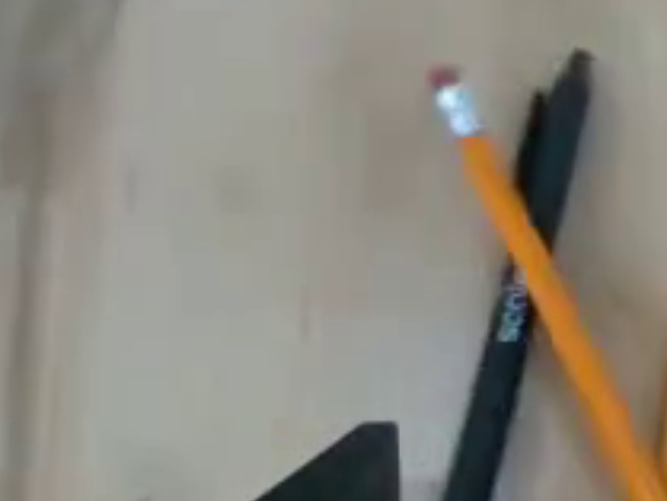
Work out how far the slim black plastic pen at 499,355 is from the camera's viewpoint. 23.5 cm
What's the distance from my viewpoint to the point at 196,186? 27.0 cm
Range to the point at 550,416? 25.0 cm
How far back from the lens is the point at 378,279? 26.2 cm
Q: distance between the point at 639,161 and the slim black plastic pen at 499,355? 7.6 cm
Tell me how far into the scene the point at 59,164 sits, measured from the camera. 27.0 cm
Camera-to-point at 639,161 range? 27.2 cm
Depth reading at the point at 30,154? 27.1 cm
